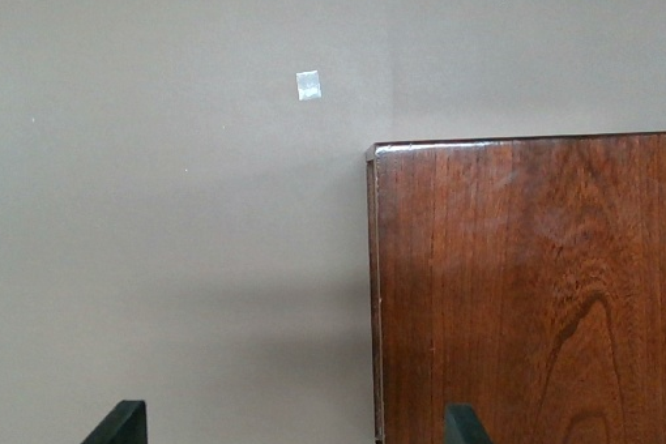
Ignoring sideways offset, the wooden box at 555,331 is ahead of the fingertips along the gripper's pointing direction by 0.200 meters.
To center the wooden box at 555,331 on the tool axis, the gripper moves 0.175 meters right and 0.033 meters down.
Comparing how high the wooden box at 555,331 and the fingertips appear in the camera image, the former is higher.
